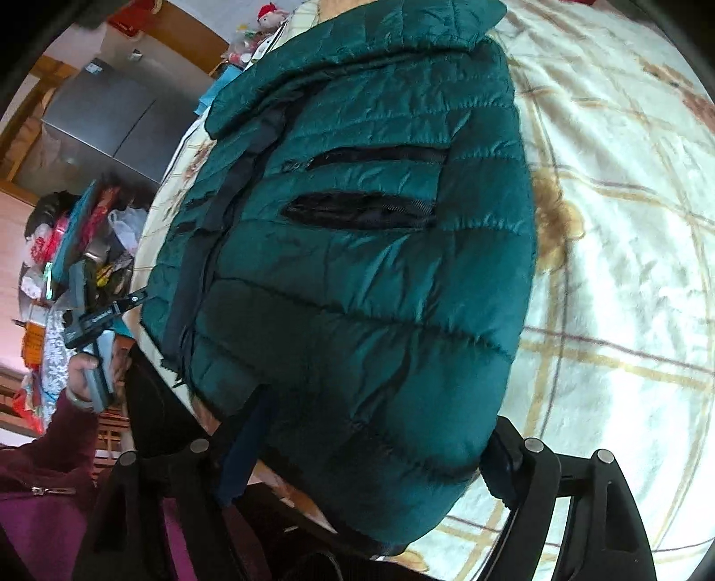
real distance pixel (450, 94) to pixel (398, 131) (centimeters) ... 5.1
real distance pixel (316, 115) to pixel (409, 453) (centimeters) ... 26.8
real distance pixel (534, 290) to pixel (215, 457) (centimeters) ... 14.0
nearer item, pixel (534, 290) vs pixel (398, 131) ... pixel (534, 290)
sensor-to-pixel (450, 94) distance (centimeters) ... 13.5
depth reading for pixel (415, 349) (centimeters) ... 9.7
